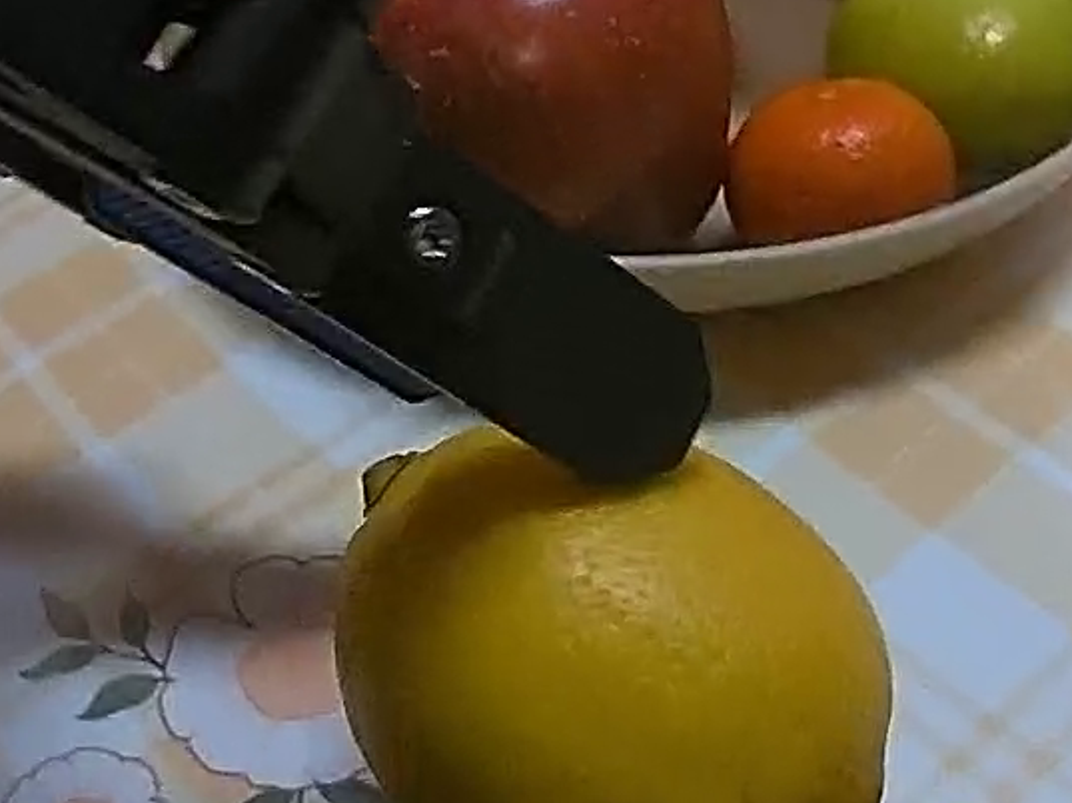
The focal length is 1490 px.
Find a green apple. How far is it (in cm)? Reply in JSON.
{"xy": [969, 8], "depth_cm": 23.5}
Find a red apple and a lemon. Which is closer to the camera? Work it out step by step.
Red apple: at (557, 44), depth ≈ 20.4 cm
Lemon: at (625, 704), depth ≈ 12.3 cm
Comparison: 12.3 < 20.4
Closer to the camera: lemon
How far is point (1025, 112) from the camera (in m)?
0.24
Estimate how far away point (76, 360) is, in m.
0.25
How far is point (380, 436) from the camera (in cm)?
23.2
